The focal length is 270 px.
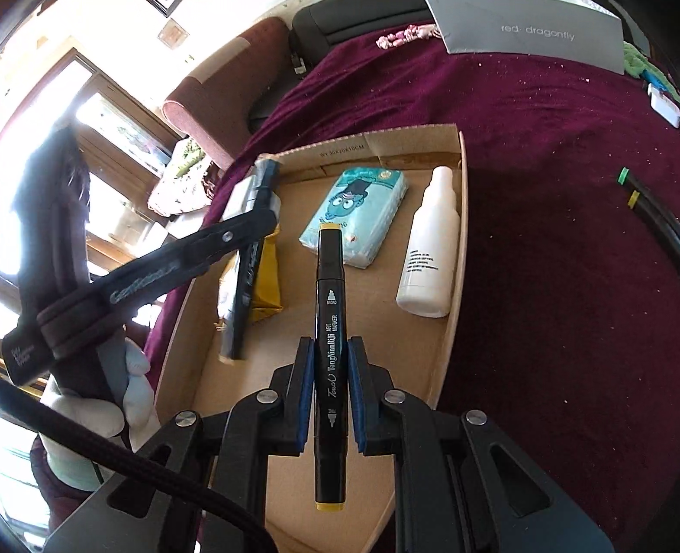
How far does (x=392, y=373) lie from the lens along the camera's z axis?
0.450 feet

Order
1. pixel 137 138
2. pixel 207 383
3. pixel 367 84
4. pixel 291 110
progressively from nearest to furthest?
pixel 207 383
pixel 367 84
pixel 291 110
pixel 137 138

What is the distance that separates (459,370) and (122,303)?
0.154 m

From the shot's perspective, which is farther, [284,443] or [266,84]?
[266,84]

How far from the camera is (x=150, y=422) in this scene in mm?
106

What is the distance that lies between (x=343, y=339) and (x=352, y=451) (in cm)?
7.4

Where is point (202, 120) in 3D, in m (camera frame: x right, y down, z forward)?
(-0.605, -0.702, 0.926)

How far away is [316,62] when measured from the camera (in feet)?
3.555

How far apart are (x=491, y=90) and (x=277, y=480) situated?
0.384 m

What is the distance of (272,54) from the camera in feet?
3.450

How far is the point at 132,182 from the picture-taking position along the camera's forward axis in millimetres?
2102

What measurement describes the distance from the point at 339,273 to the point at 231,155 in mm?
1262

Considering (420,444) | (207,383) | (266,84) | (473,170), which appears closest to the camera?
(420,444)

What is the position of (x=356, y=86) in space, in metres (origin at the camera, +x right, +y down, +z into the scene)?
(0.024, -0.253, 0.290)

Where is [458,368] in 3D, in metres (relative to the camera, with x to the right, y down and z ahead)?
(0.063, 0.048, 0.126)

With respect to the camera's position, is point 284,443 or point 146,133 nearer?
point 284,443

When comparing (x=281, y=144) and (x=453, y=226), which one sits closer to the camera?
(x=453, y=226)

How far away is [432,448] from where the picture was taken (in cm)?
5.6

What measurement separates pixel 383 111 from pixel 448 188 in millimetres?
159

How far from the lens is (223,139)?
1052mm

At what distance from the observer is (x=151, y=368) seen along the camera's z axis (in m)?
0.235

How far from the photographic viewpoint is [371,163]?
7.93 inches

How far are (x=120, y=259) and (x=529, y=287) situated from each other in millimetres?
3052
